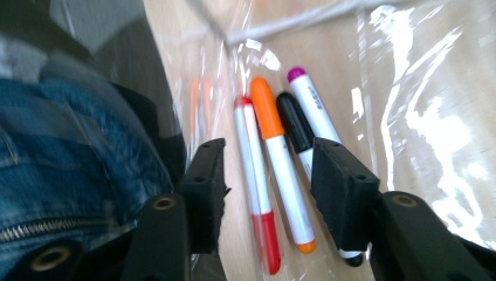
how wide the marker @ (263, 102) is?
0.014 metres
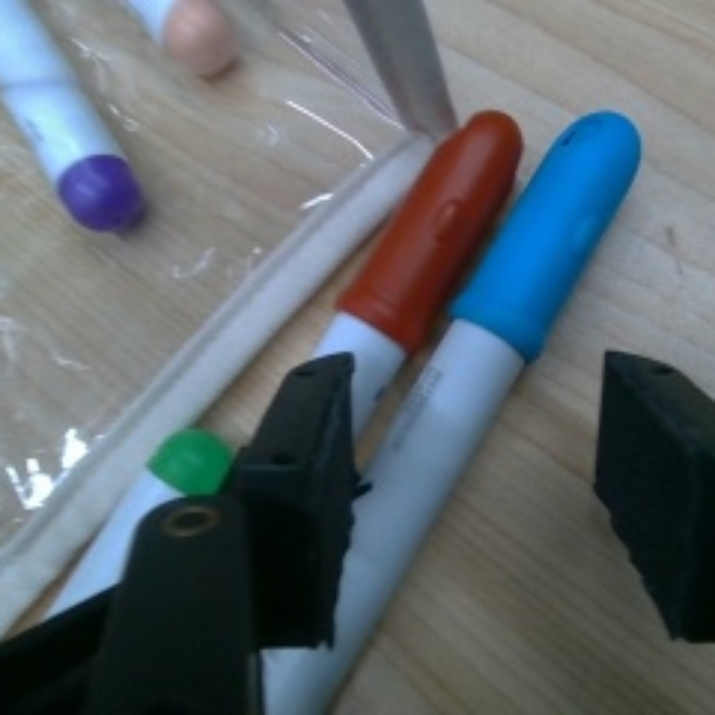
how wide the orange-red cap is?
0.015 metres
